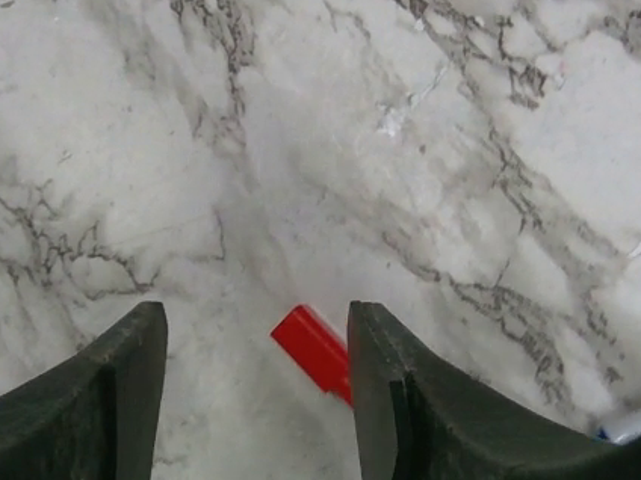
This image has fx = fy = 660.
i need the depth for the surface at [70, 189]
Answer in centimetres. Around 22.1cm
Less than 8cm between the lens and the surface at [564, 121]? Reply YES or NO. NO
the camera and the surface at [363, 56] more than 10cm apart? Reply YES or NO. YES
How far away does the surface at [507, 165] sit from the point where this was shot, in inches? Around 7.5in
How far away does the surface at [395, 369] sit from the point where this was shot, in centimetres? Around 10.1cm
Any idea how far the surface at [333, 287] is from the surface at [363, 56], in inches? Around 2.8in
